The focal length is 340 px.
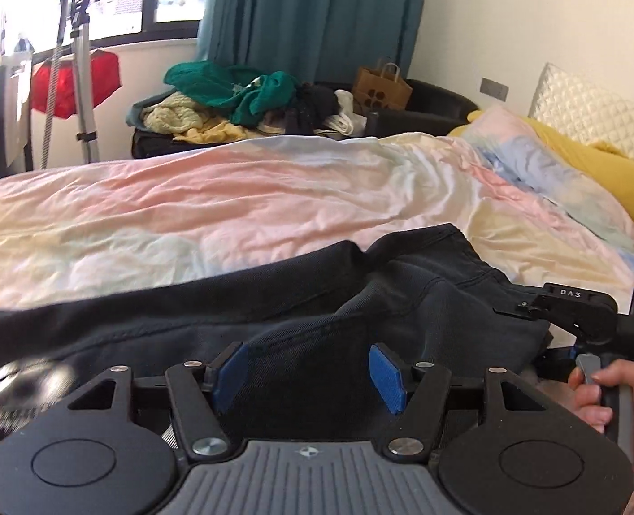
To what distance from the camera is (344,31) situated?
5.098 feet

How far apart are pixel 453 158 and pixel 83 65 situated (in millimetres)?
1137

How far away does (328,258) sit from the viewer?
0.345 m

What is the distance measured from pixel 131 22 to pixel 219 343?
179.2cm

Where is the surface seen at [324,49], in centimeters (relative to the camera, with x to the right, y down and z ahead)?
(4.5, -112.2, 156.6)

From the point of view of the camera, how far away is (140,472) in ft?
0.148

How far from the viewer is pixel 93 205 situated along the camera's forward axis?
15.99 inches

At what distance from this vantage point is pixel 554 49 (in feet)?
3.286

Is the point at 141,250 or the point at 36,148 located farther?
the point at 36,148

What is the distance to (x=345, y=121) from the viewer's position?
1.299 meters

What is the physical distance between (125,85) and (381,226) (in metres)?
1.508

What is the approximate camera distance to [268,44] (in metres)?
1.425

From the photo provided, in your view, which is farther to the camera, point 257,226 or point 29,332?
point 257,226

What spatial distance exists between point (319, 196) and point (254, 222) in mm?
136

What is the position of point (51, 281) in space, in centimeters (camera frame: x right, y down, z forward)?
(-30.6, 2.4, 29.8)

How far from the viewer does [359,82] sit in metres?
1.586

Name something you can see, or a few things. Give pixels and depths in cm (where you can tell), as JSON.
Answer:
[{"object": "rumpled pastel duvet", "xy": [216, 199], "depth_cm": 47.8}, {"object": "tripod stand", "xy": [81, 68], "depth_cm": 73.3}, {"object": "yellow pillow", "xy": [593, 167]}, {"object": "paper bag", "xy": [382, 84], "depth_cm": 156.1}]
